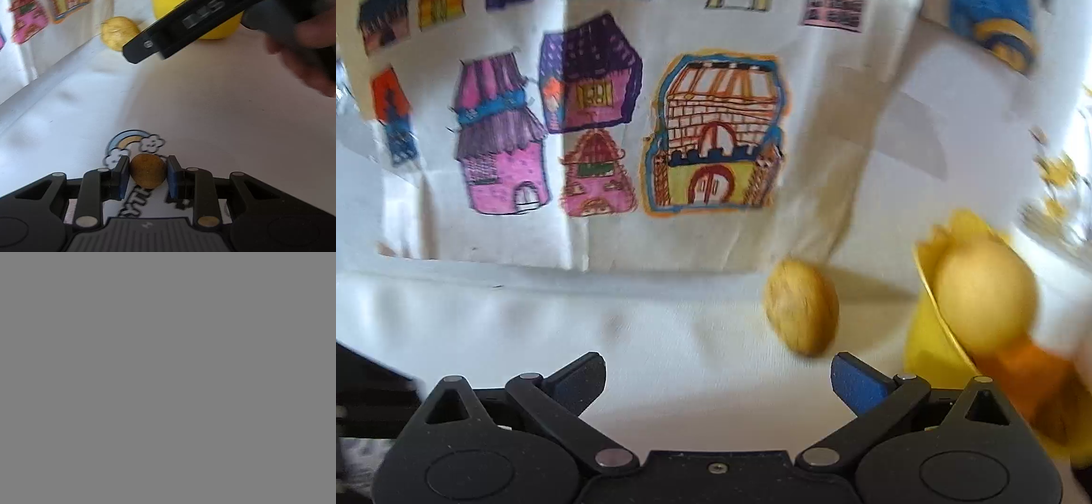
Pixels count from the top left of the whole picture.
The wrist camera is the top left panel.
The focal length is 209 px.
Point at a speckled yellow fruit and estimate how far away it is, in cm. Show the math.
Position in the image: (118, 32)
Edges: (104, 45), (130, 18)
Apparent size = √((130 - 104)² + (45 - 18)²) = 37 px
True size ≈ 5.6 cm
Depth = focal length × true size / apparent size = 209 × 5.6 / 37 = 31.6 cm
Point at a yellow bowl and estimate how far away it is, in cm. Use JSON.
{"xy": [165, 0], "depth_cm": 30.5}
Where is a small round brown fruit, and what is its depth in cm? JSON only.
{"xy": [148, 174], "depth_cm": 14.0}
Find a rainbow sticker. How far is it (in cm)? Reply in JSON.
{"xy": [133, 146], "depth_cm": 18.9}
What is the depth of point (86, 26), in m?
0.266
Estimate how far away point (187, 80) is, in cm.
26.6
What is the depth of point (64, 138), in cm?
19.3
